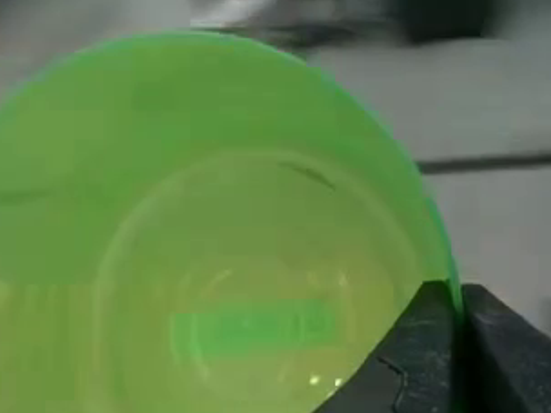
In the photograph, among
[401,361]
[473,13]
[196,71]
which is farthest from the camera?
[473,13]

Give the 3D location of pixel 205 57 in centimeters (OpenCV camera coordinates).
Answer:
(-1.5, -3.4, 14.1)

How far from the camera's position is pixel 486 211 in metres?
1.67

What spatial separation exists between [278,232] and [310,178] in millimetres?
17

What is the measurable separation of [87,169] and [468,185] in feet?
5.73

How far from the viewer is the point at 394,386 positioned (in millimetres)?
65

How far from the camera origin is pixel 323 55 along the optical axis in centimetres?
274.8

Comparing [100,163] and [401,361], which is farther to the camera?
[100,163]

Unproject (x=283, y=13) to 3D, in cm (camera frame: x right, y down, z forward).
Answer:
(4.9, -92.8, 286.9)

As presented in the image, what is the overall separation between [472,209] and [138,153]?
1647 millimetres

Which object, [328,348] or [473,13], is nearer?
[328,348]

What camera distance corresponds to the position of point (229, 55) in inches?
5.47

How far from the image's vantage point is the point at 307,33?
9.491 ft

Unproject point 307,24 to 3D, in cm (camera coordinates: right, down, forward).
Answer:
(16.2, -88.2, 286.8)

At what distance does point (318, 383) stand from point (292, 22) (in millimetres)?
2866

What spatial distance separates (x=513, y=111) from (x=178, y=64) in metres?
2.08

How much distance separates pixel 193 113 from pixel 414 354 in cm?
9.7

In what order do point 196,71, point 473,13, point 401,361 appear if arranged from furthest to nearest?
point 473,13
point 196,71
point 401,361

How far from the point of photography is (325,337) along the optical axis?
0.15m

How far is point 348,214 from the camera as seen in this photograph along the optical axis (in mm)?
150

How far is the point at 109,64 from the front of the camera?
0.15 m

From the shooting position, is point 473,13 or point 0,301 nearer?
point 0,301

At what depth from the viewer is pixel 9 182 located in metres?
0.15
